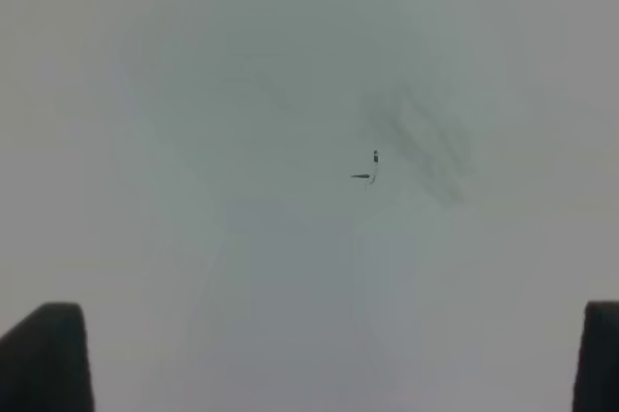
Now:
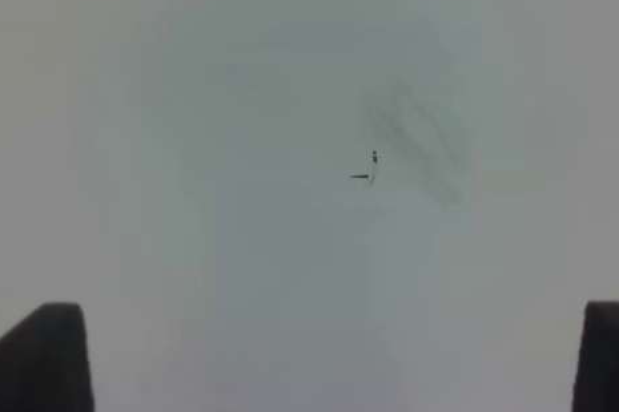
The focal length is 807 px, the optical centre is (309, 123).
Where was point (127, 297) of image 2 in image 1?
[127, 297]
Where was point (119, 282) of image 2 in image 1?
[119, 282]
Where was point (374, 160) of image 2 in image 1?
[375, 159]
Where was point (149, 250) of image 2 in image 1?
[150, 250]
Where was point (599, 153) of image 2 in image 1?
[599, 153]
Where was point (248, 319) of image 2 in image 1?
[248, 320]
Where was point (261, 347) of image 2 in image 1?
[262, 347]
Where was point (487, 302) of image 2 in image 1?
[487, 302]
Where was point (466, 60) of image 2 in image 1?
[466, 60]
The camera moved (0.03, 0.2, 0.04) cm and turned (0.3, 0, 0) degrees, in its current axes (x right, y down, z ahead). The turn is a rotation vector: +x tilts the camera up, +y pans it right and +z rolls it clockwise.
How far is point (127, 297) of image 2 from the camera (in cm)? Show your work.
In image 1: (127, 297)
Lens distortion: small
Without the rotation = (127, 297) rotated by (-0.3, 0, 0) degrees = (127, 301)
Shift in y = 301 − 297 = 4 px, too small to triangulate
Depth by eye ≈ 36.5 cm
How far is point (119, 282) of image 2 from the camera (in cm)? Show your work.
In image 1: (119, 282)
Lens distortion: small
Without the rotation = (119, 282) rotated by (-0.3, 0, 0) degrees = (119, 286)
Shift in y = 286 − 282 = 4 px, too small to triangulate
Depth by eye ≈ 36.9 cm
